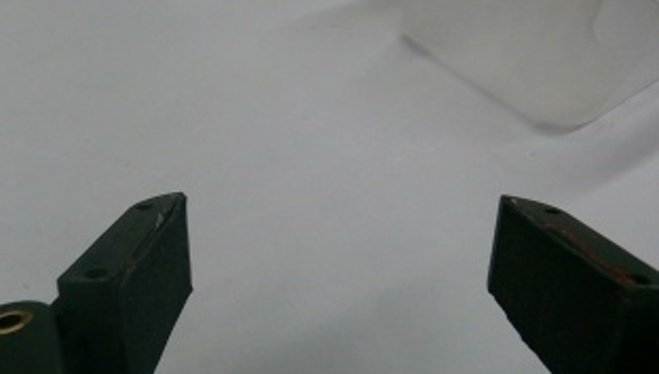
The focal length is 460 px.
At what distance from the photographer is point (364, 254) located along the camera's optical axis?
0.190 meters

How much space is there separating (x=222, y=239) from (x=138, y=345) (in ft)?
0.405

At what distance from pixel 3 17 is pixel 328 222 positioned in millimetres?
297

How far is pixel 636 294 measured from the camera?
0.069m

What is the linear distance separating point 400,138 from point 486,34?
2.70 inches

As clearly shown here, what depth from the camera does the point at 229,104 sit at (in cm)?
25.4

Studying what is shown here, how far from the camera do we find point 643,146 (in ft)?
0.778

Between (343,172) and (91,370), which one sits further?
(343,172)

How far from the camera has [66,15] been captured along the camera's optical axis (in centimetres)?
31.9

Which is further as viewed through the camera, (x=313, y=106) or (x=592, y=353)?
(x=313, y=106)

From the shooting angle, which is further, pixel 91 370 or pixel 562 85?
pixel 562 85

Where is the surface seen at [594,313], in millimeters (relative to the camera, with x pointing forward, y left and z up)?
(76, -42, -20)

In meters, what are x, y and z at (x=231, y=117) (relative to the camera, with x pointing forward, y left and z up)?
(0.247, 0.054, 0.038)

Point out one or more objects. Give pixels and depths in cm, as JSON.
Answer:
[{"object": "tray", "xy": [565, 17], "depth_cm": 20.1}]

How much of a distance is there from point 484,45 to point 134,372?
23.3 centimetres

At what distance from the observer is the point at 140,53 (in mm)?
287

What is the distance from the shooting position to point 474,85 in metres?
0.268

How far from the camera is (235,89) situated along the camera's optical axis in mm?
263
